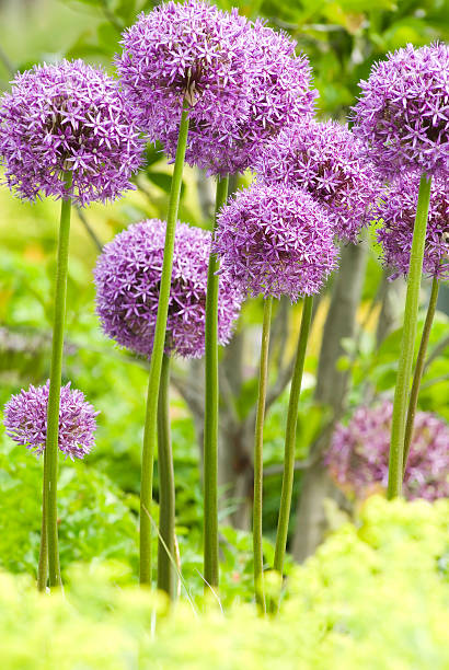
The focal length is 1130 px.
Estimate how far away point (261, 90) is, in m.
0.783
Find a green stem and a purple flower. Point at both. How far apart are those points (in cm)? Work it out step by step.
Green stem: pixel (157, 360), depth ≈ 73.3 cm
Purple flower: pixel (263, 108), depth ≈ 79.0 cm
Difference in the image plane ≈ 18.8 cm
Depth difference = 79.0 − 73.3 = 5.7 cm
Total distance = √(difference in the image plane² + depth difference²) = √(18.8² + 5.7²) = 19.6 cm
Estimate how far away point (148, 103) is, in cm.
76.6
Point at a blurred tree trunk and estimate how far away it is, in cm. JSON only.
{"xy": [330, 396], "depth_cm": 158.4}
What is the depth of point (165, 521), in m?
0.873
